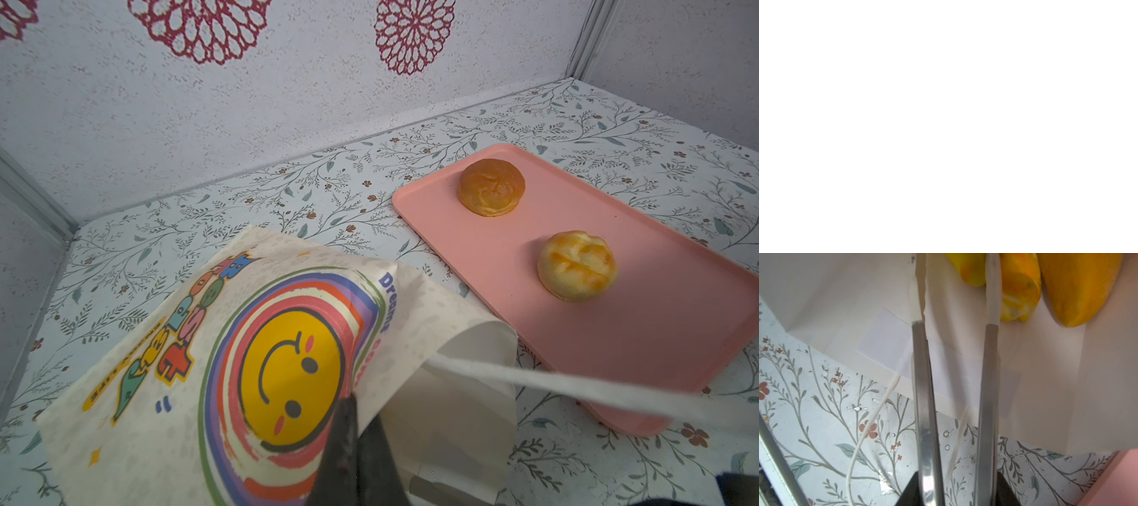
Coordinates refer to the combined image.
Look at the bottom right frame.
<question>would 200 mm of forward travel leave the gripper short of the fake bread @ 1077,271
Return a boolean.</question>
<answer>false</answer>
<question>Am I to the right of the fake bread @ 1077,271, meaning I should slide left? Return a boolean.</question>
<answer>false</answer>
